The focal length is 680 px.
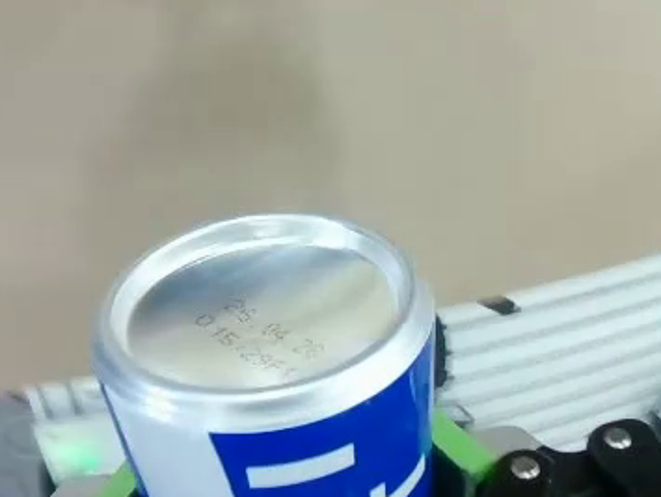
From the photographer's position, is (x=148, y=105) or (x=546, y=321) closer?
(x=148, y=105)

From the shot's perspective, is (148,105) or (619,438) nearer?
(619,438)

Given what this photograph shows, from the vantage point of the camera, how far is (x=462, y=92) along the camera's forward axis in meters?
0.451

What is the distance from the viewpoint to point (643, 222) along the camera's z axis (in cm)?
53.4

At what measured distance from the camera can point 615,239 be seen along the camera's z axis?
1.734 ft

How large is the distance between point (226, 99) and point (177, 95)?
1.19 inches

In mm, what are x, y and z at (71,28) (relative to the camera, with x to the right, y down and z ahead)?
(-153, -131, 367)

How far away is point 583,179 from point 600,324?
26.5 centimetres

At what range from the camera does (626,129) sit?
1.643ft

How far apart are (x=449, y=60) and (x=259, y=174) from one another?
0.150m

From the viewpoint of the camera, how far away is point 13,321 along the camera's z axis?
40.8 centimetres

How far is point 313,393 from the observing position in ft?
0.305

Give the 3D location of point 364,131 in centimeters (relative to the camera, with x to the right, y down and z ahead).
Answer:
(2.3, -7.7, 43.9)

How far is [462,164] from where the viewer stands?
46.7cm

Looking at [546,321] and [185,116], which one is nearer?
[185,116]

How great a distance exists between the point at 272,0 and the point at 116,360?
0.344 meters

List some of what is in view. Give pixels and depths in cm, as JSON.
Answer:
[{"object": "blue-and-white can", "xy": [272, 451], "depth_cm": 9.4}]

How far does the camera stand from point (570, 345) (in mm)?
704
